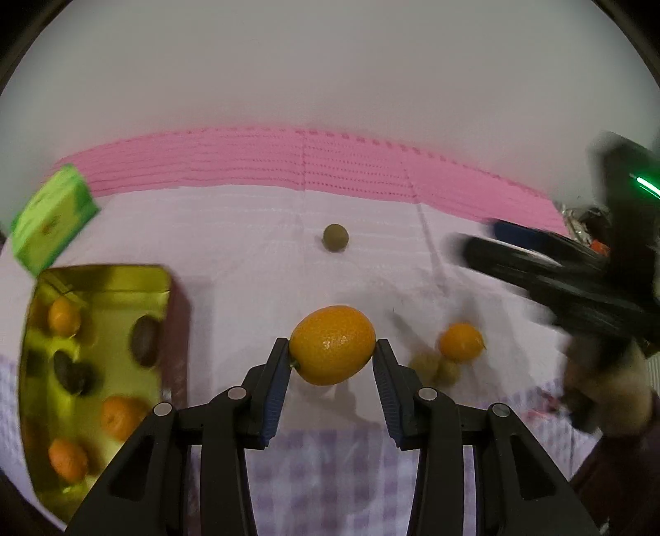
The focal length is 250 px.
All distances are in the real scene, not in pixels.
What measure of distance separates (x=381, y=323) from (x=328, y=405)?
8.4 cm

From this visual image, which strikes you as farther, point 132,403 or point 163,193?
point 163,193

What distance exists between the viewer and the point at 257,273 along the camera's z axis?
0.714 ft

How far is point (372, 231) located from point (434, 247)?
76mm

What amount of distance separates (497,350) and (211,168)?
1.315ft

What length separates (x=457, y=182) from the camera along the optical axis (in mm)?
364

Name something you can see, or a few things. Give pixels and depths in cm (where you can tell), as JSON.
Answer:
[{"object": "bench", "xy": [248, 256], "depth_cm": 22.5}, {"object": "pink mat", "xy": [289, 161], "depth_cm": 30.2}, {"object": "golden tray", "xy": [161, 285], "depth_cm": 17.4}, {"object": "green box", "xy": [52, 219]}, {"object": "orange kumquat", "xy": [332, 344], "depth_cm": 10.3}]

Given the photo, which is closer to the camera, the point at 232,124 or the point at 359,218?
the point at 359,218

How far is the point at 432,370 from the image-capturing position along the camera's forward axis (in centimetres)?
18.4

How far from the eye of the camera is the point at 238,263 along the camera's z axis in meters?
0.218

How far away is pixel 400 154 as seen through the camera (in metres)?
0.363

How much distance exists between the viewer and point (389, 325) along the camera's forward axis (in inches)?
8.55

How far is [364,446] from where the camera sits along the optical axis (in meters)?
0.162

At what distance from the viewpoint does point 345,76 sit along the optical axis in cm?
27.4

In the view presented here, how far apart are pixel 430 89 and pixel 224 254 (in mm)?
373

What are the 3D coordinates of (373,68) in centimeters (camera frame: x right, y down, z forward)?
(6.0, -29.7, 26.3)

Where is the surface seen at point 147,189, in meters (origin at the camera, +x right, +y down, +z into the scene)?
(-0.230, -0.113, 0.243)

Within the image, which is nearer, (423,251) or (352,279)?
(352,279)
